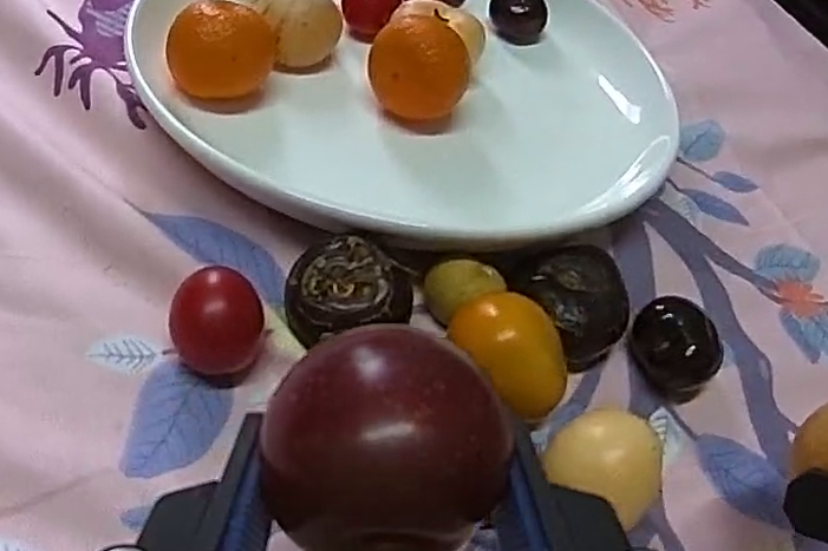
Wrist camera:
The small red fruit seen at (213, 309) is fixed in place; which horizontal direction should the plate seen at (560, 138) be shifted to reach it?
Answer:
left
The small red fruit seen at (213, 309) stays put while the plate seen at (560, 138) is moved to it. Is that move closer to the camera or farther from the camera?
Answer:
closer
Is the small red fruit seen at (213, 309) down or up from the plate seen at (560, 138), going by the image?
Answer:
down
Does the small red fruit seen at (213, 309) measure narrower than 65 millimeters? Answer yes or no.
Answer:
yes
